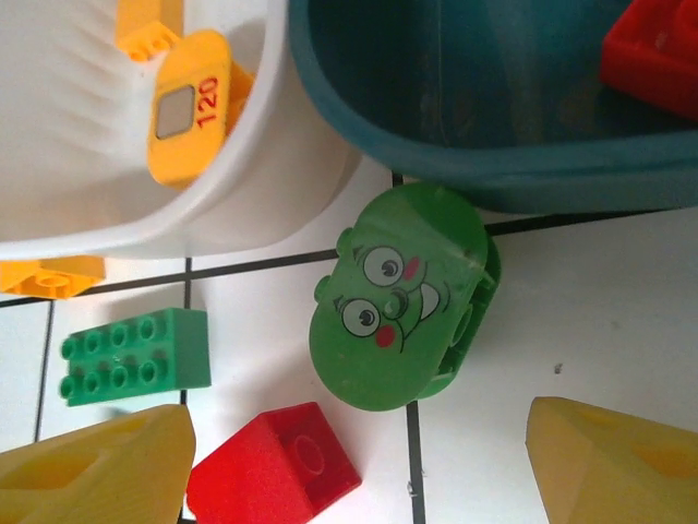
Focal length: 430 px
1. Closer to the gripper's fingertips: the flat green brick at 133,355 or the red brick at 273,464?
The red brick
2. What should the robot do to move the green face brick at 398,295 to where the red brick at 273,464 is? Give the distances along the camera's left/right, up/down and forward/back. (Unit: mm)
Left 34 millimeters; down 48 millimeters; forward 8 millimeters
